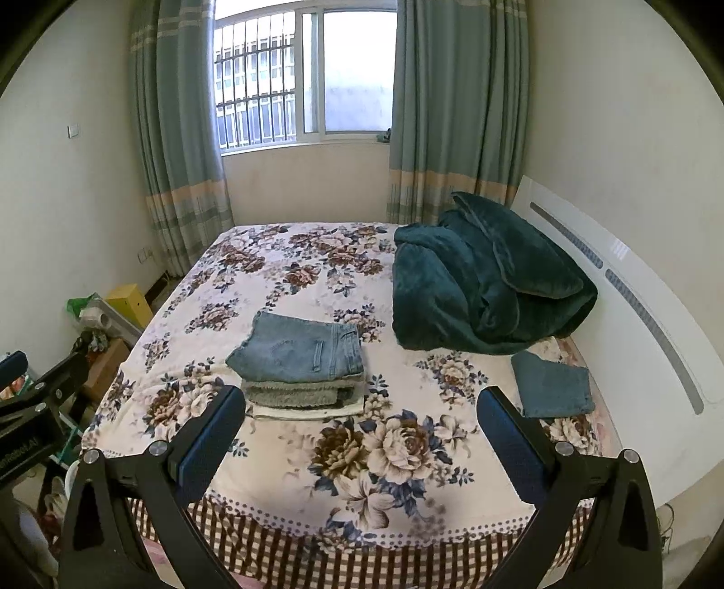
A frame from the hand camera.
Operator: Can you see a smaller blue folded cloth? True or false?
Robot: True
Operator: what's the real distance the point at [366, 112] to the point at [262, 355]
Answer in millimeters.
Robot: 1699
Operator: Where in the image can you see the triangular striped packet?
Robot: Not in this picture
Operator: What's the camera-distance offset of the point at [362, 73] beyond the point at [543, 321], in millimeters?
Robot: 467
